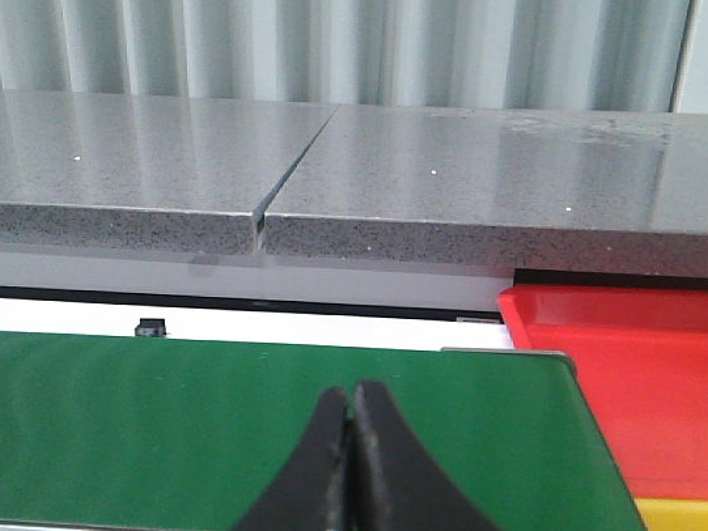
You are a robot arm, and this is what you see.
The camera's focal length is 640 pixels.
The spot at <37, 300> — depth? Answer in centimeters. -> Roughly 59.4 centimeters
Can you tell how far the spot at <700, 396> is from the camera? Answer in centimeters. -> Roughly 47.1 centimeters
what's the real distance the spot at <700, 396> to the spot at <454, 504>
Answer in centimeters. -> Roughly 46.4 centimeters
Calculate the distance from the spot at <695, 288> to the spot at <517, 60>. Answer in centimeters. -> Roughly 63.3 centimeters
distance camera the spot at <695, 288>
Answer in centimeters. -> Roughly 54.7 centimeters
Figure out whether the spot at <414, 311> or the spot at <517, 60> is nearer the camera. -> The spot at <414, 311>
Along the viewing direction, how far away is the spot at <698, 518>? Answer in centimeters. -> Roughly 32.7 centimeters
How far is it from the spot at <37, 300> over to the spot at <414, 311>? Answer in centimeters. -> Roughly 34.6 centimeters
